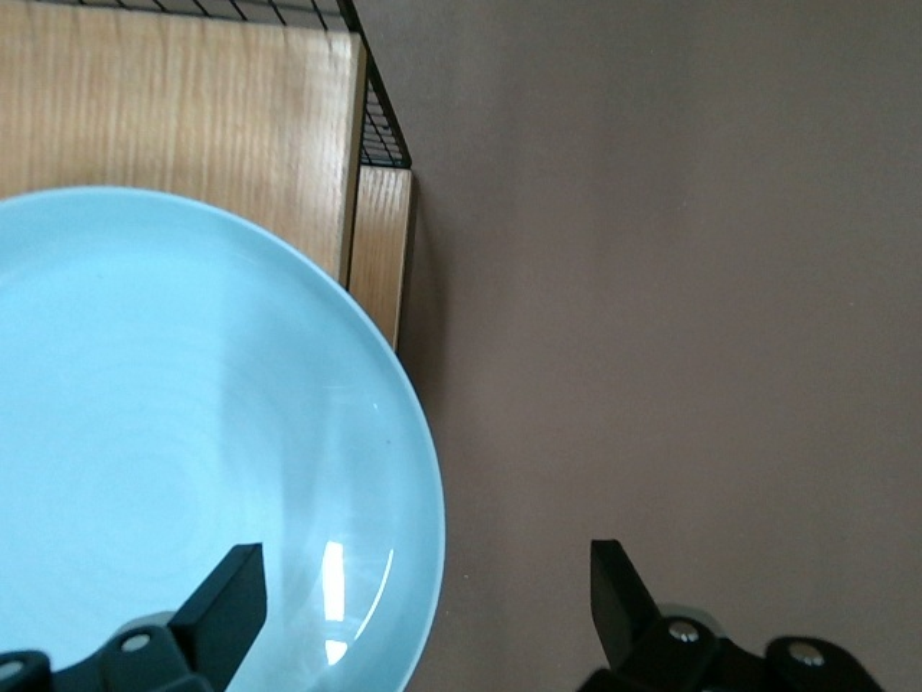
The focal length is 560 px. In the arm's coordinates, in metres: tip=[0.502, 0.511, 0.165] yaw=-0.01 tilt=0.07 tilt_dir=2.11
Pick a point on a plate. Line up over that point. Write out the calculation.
Plate: pixel (173, 433)
Going straight down, the gripper lands at: (427, 551)
Offset right in the picture ≈ -0.075 m
Offset up in the picture ≈ 0.035 m
Picture right, in the arm's axes = (cos(yaw), sin(yaw)) = (cos(-0.01), sin(-0.01)) = (1.000, -0.010)
Picture up, in the arm's axes = (-sin(yaw), cos(yaw)) = (0.010, 1.000)
Move = offset right × picture right + offset up × picture up = -0.075 × (1.000, -0.010) + 0.035 × (0.010, 1.000) = (-0.075, 0.036) m
Target = tip + move = (0.502, 0.511) + (-0.075, 0.036) = (0.427, 0.547) m
Distance to move = √((-0.075)² + 0.036²) = 0.083 m
Already lined up (within 0.02 m)? 0.083 ≥ 0.02, so no
